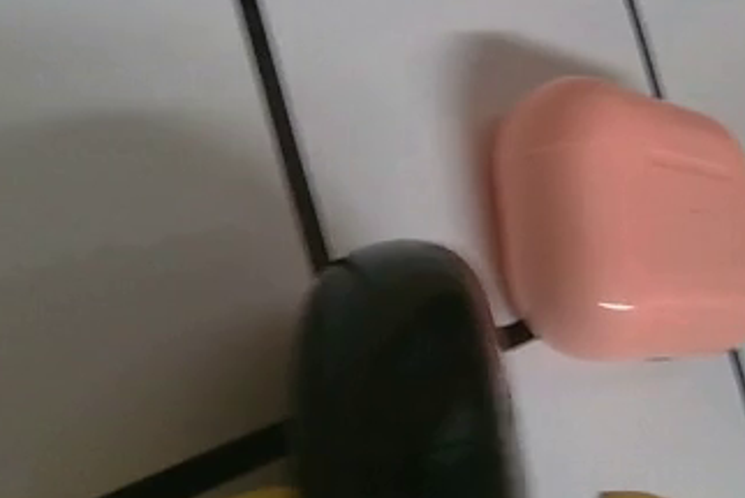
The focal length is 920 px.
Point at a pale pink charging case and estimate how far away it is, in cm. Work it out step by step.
Position in the image: (630, 230)
Opposite edges: (616, 87), (642, 354)
Size in the image = sqrt((642 - 616)^2 + (354 - 87)^2) = 268 px
Real size ≈ 4.2 cm
Distance from the camera = focal length * real size / size in the image = 920 * 4.2 / 268 = 14.4 cm
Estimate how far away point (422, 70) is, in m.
0.142
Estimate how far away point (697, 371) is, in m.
0.179
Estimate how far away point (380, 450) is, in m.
0.075
